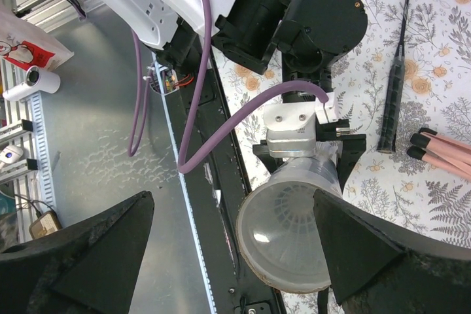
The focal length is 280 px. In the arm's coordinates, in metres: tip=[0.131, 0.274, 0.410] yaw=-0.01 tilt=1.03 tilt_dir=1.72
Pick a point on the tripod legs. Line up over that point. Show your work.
Tripod legs: at (458, 154)
Spot straight below the gripper: (293, 197)
Gap right in the picture ~ 0.256 m
Gap up in the picture ~ 0.064 m
Picture right, in the arm's axes = (cos(yaw), sin(yaw)) = (cos(-0.01), sin(-0.01)) = (1.000, -0.010)
Picture up, in the arm's axes = (-sin(yaw), cos(yaw)) = (0.010, 1.000)
Move = gap right * picture right + gap up * picture up = 0.256 * (1.000, -0.010) + 0.064 * (0.010, 1.000) = (0.257, 0.061) m
Goal = tip + move = (0.131, 0.274) + (0.257, 0.061) = (0.388, 0.335) m
Distance to move = sqrt(0.257**2 + 0.061**2) = 0.264 m
Lined up to begin with (within 0.02 m)? 0.264 >= 0.02, so no
